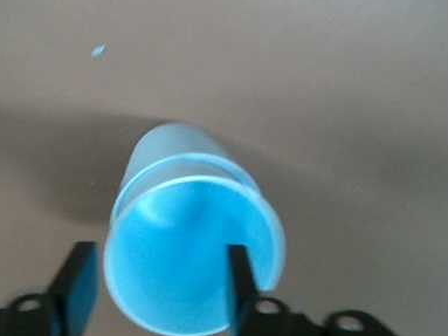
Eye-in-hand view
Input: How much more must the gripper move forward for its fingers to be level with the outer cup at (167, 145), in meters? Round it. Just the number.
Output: 0.08
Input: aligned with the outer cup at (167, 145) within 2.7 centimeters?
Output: No.
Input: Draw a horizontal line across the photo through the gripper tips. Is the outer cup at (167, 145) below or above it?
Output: Above.
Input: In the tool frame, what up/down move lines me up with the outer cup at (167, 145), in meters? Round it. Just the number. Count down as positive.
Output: -0.04
